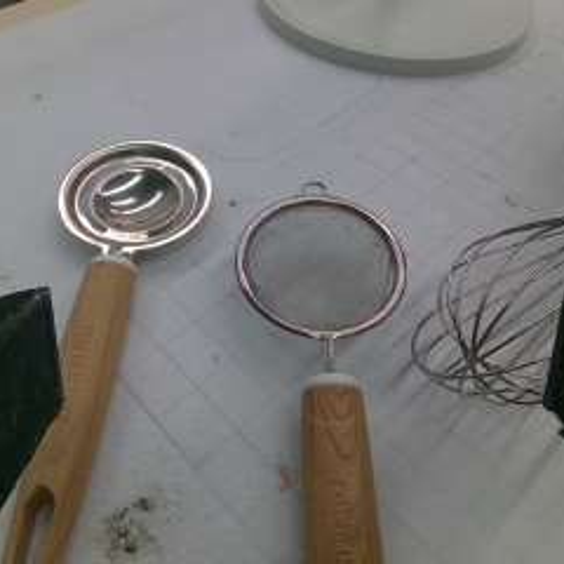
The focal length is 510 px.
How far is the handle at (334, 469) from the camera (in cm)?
15.8
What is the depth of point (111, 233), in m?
0.232
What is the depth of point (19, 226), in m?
0.250
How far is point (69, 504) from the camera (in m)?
0.162
